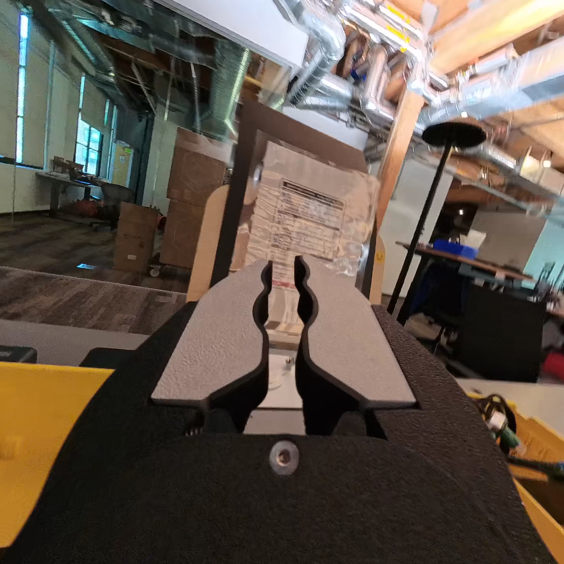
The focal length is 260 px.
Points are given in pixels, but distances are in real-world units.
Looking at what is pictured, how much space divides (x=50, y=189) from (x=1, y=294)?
4047 mm

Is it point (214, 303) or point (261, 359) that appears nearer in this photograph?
point (261, 359)

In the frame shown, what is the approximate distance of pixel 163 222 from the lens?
4.034 metres

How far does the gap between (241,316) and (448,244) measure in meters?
2.652

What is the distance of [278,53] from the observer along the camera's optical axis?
2.284 meters

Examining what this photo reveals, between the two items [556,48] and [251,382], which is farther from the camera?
[556,48]

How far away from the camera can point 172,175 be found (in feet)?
8.843

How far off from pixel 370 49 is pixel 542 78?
1.760m

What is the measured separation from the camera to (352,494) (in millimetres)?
45

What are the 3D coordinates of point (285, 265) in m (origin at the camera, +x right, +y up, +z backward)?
(0.005, 0.027, -0.422)

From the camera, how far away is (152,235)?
298.8cm

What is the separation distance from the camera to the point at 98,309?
6.668 ft

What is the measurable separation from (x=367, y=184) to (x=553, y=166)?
6.267m

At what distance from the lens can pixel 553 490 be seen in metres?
0.350

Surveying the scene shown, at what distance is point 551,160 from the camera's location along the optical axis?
422.1 cm

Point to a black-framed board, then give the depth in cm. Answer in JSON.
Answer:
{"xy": [299, 201], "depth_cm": 43.0}

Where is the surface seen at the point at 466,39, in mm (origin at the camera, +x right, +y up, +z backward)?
(1590, 2084, -2145)

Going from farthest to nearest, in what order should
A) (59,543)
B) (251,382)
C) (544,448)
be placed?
(544,448) > (251,382) > (59,543)
